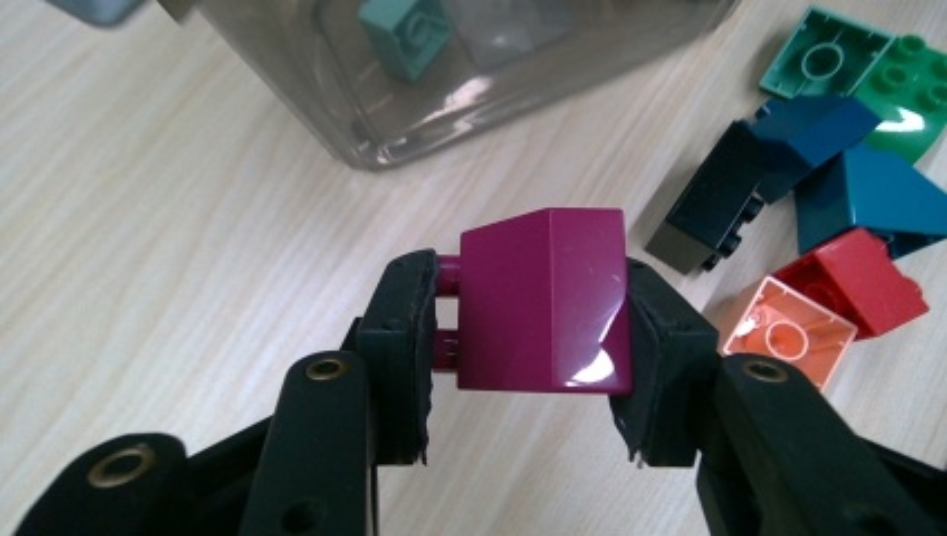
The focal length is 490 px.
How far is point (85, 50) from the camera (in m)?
0.256
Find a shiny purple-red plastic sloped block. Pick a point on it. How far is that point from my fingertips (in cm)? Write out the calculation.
Where the fingertips would meet: pixel (514, 300), depth ~ 11.4 cm
Shiny purple-red plastic sloped block: pixel (546, 300), depth ~ 9.0 cm
Forward = object depth - fingertip depth = 9.0 - 11.4 = -2.4 cm
Right of the fingertips ~ 0.4 cm
Down from the fingertips ~ -0.1 cm
Distance = sqrt(forward**2 + right**2 + down**2) = sqrt((-2.4)**2 + 0.4**2 + (-0.1)**2) = 2.4 cm
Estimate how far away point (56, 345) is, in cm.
20.6
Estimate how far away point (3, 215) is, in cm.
22.9
